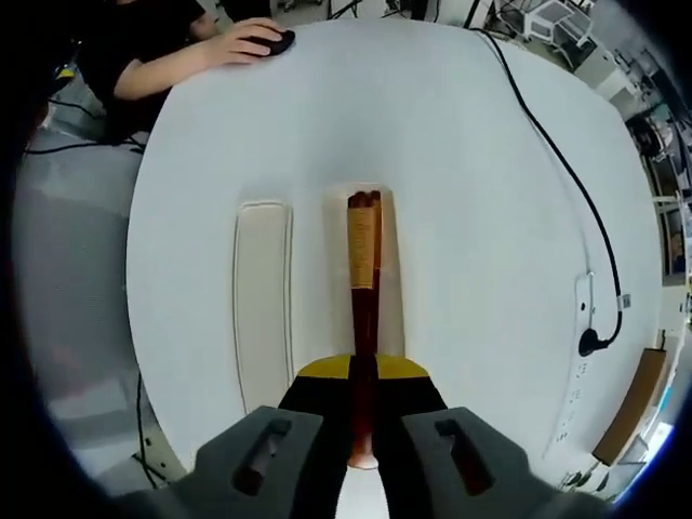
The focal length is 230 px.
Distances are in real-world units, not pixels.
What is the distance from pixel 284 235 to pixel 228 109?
0.623 feet

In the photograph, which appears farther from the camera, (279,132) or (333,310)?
(279,132)

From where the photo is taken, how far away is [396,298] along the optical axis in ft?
0.564

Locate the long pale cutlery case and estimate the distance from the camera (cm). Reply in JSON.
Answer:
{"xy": [337, 270], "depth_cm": 18.1}

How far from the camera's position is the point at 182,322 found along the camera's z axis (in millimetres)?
178

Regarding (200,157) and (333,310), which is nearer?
(333,310)

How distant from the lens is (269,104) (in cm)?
20.5

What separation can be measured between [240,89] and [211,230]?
0.194 m

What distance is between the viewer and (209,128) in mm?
205

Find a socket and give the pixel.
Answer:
(589,314)

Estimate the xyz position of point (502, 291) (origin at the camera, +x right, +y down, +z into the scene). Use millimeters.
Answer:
(133, 36, 178)

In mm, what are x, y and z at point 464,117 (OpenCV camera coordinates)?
(118, -149, 199)

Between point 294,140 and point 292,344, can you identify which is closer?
point 292,344

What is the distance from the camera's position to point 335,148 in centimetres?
19.6

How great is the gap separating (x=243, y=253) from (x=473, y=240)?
0.203 metres

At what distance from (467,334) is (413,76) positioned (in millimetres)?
287

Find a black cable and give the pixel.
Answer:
(562,162)

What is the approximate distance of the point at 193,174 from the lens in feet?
0.648

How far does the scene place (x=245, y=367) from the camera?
0.567ft

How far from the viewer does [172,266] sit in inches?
7.30
